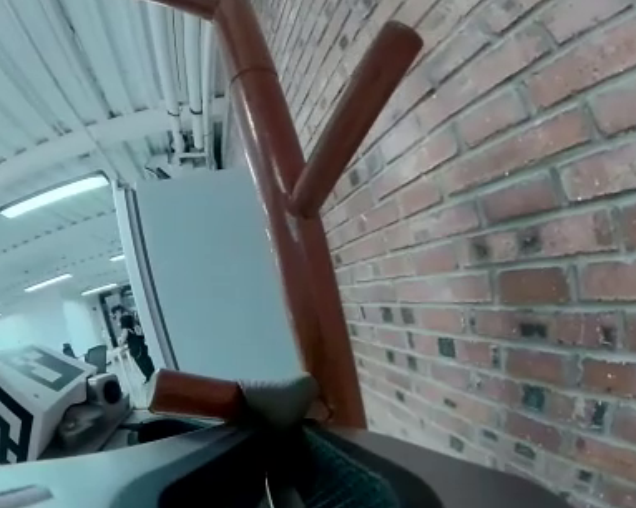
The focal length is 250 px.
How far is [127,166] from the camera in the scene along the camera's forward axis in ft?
7.46

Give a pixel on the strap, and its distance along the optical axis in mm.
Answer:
[278, 407], 92 mm

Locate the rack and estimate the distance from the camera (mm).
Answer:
(281,186), 128 mm

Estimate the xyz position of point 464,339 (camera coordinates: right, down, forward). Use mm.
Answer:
(267, 143, 404)

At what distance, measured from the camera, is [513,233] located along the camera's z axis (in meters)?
0.31

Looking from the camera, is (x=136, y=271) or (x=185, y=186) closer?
(x=136, y=271)

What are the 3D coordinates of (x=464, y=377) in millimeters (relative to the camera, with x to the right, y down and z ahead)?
(284, 221, 406)

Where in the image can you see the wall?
(590, 219)

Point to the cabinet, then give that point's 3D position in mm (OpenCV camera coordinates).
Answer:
[198, 286], at (-325, 80, 631)

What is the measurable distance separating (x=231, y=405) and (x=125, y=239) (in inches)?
27.56

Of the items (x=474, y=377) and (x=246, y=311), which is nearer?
(x=474, y=377)

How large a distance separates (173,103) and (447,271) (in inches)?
75.56

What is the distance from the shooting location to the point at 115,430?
0.347 ft

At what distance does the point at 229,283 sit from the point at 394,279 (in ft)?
1.42

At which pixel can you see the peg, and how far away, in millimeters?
(195, 394), 83 millimeters

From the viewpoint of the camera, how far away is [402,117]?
17.58 inches

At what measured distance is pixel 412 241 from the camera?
0.49 m

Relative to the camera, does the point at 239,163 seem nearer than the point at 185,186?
No

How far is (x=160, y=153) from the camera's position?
2426mm

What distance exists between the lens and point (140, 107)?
1.77 meters

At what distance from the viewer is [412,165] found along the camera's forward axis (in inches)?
17.90

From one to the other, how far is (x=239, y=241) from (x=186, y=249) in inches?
5.94
